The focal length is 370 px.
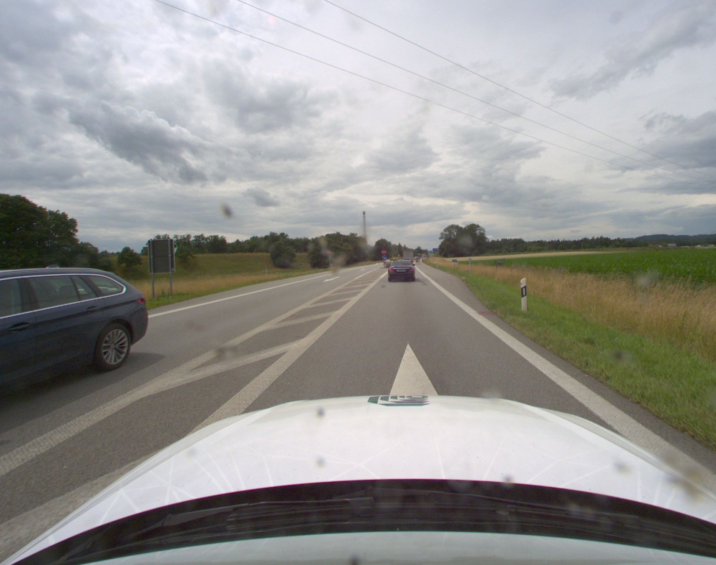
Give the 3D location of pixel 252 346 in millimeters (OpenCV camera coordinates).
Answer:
(-1804, 1088, 6764)

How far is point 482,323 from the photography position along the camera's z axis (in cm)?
827

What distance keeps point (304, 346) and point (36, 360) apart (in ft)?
11.0

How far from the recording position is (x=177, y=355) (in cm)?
639

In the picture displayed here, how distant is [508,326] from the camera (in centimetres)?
783

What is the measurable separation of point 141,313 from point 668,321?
9667 mm

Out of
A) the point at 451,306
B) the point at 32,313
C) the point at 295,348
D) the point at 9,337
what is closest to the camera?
the point at 9,337

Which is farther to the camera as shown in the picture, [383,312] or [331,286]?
[331,286]

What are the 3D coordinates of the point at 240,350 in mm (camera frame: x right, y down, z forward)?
(-1929, 1106, 6476)

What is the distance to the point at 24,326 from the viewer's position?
14.6 ft

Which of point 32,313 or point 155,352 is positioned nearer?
point 32,313

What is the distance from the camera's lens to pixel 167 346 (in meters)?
7.03

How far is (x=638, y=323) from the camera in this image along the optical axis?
7.39 m

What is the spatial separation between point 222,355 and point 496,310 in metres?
7.20

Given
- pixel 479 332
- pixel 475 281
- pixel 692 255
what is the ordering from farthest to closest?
pixel 692 255 → pixel 475 281 → pixel 479 332

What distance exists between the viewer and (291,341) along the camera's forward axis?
7.00 m

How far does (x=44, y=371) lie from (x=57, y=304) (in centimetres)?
77

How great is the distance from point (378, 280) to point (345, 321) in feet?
54.6

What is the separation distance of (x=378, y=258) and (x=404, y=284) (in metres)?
40.7

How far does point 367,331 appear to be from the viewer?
7.70 metres

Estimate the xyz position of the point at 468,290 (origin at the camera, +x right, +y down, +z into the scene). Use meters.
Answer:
(5.18, 0.34, 16.74)

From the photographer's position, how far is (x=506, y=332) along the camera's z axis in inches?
279

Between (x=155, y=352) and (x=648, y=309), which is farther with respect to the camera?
(x=648, y=309)
